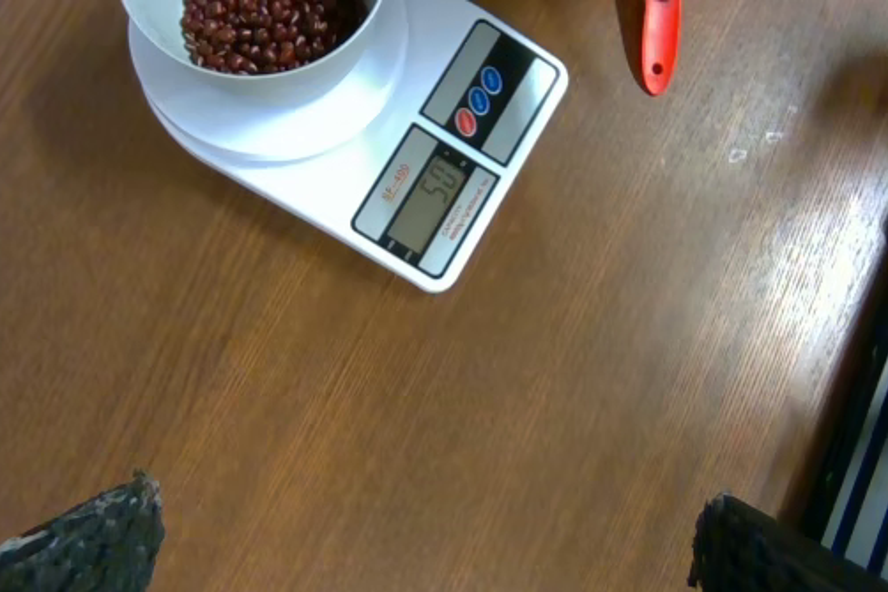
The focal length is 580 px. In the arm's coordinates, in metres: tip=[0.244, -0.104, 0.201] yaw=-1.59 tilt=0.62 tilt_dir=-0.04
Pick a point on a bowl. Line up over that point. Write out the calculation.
Bowl: at (298, 85)
Going straight down, the gripper lands at: (430, 446)
Error right in the image ≈ -0.061 m
Error up in the image ≈ 0.163 m
Image right, in the arm's axes = (cos(yaw), sin(yaw)) = (cos(-1.59), sin(-1.59)) = (-0.019, -1.000)
Image up, in the arm's axes = (-sin(yaw), cos(yaw)) = (1.000, -0.019)
Move = error right × image right + error up × image up = -0.061 × (-0.019, -1.000) + 0.163 × (1.000, -0.019) = (0.164, 0.058) m
Goal = tip + move = (0.244, -0.104) + (0.164, 0.058) = (0.408, -0.046) m
Distance to move = √(0.164² + 0.058²) = 0.174 m
Lined up to begin with (within 0.02 m)? 0.174 ≥ 0.02, so no
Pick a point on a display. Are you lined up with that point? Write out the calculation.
Display: at (430, 200)
Going straight down, the gripper lands at: (430, 446)
Error right in the image ≈ -0.001 m
Error up in the image ≈ 0.129 m
Image right, in the arm's axes = (cos(yaw), sin(yaw)) = (cos(-1.59), sin(-1.59)) = (-0.019, -1.000)
Image up, in the arm's axes = (-sin(yaw), cos(yaw)) = (1.000, -0.019)
Move = error right × image right + error up × image up = -0.001 × (-0.019, -1.000) + 0.129 × (1.000, -0.019) = (0.129, -0.001) m
Goal = tip + move = (0.244, -0.104) + (0.129, -0.001) = (0.373, -0.105) m
Distance to move = √(0.129² + (-0.001)²) = 0.129 m
Lined up (within 0.02 m)? 0.129 ≥ 0.02, so no
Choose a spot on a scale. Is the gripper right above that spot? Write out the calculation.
Scale: at (388, 159)
Going straight down, the gripper lands at: (430, 446)
Error right in the image ≈ -0.024 m
Error up in the image ≈ 0.150 m
Image right, in the arm's axes = (cos(yaw), sin(yaw)) = (cos(-1.59), sin(-1.59)) = (-0.019, -1.000)
Image up, in the arm's axes = (-sin(yaw), cos(yaw)) = (1.000, -0.019)
Move = error right × image right + error up × image up = -0.024 × (-0.019, -1.000) + 0.150 × (1.000, -0.019) = (0.150, 0.021) m
Goal = tip + move = (0.244, -0.104) + (0.150, 0.021) = (0.394, -0.083) m
Distance to move = √(0.150² + 0.021²) = 0.151 m
Lined up (within 0.02 m)? 0.151 ≥ 0.02, so no
